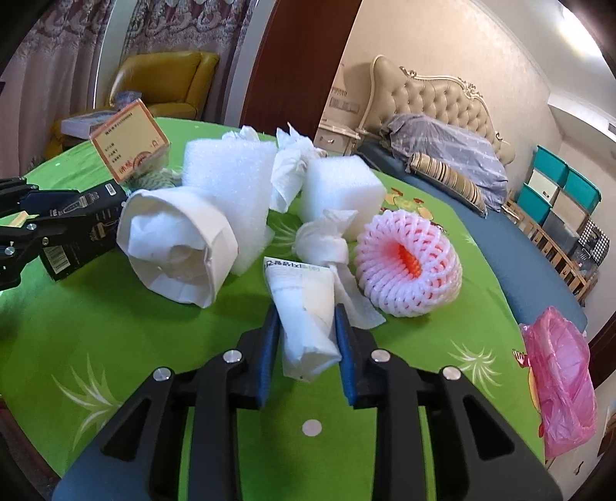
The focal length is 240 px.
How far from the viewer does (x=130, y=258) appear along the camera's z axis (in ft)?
0.39

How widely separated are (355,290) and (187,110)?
4.735 ft

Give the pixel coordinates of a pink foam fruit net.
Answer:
(407, 265)

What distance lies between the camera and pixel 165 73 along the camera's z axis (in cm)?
101.4

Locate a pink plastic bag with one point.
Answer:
(558, 378)

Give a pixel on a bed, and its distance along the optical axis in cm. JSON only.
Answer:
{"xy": [442, 127], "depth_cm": 138.3}

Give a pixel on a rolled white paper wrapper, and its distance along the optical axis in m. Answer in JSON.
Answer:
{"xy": [304, 316], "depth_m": 0.101}

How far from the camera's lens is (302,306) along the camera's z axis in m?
0.11

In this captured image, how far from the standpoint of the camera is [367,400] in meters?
0.06

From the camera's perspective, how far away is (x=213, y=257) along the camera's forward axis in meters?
0.11

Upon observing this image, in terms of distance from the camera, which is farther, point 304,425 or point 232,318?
point 232,318

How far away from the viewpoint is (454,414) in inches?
1.76

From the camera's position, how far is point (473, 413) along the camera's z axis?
4.6 centimetres

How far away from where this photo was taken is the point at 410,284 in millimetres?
149

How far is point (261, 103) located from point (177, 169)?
0.58 m

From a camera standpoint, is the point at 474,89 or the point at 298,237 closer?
the point at 298,237

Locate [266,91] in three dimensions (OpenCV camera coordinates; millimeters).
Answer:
(-136, -546, 653)

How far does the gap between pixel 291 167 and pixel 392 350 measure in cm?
16.3

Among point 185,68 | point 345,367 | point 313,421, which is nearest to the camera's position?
point 345,367

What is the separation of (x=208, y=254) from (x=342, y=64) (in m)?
1.96

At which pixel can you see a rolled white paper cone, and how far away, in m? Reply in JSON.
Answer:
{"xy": [178, 246], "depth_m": 0.108}

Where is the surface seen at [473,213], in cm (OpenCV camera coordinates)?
(92.9, -22.6, 108.0)
